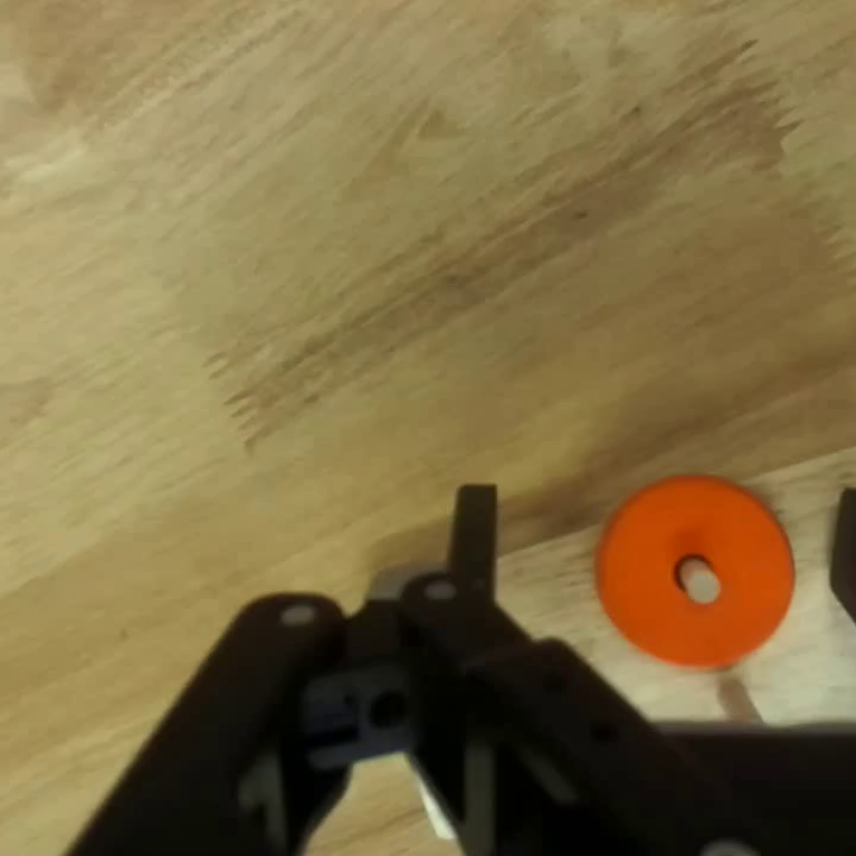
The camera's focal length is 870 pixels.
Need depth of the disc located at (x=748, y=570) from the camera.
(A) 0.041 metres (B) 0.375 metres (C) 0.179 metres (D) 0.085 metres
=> C
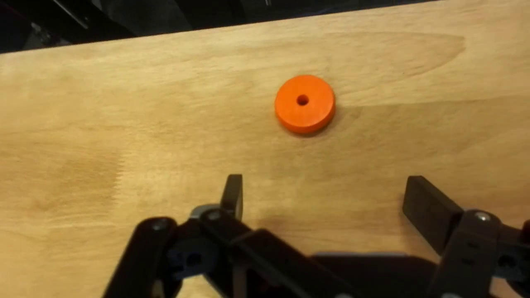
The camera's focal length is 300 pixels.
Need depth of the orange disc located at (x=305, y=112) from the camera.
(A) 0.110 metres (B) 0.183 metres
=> B
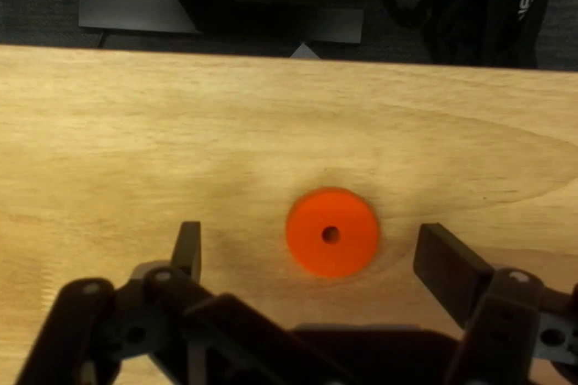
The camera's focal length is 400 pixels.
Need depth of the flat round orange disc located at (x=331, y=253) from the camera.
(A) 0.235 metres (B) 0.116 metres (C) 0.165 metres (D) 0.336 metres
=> C
